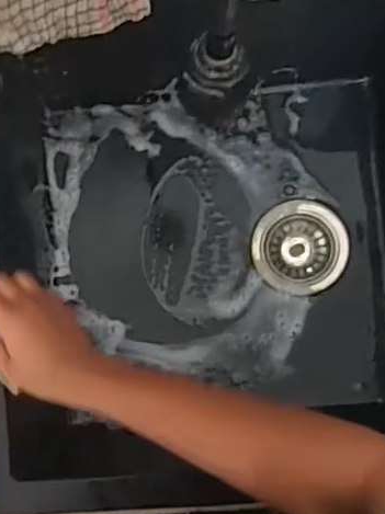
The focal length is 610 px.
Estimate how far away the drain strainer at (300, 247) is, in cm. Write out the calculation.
Endpoints: (250, 247), (349, 247)
Physical size ≈ 12.0 cm
Apparent size = 349 - 250 = 99 px
Depth = focal length × physical size / apparent size = 610 × 12.0 / 99 = 73.9 cm
